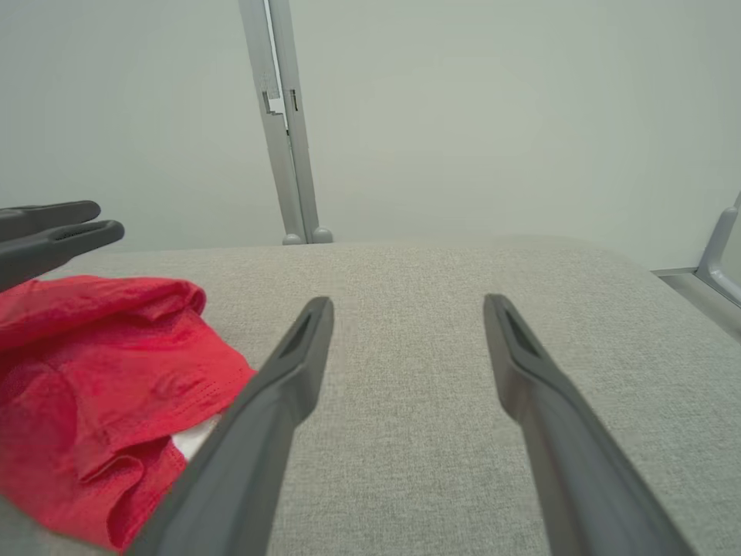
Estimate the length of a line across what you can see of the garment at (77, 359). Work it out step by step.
True span ≈ 12.6 cm
Edges: (24, 511), (106, 278)
Span in pixels = √((106 - 24)² + (511 - 278)²) = 247 px
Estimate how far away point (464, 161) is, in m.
0.72
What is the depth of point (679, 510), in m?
0.18
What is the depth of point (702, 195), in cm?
79.9
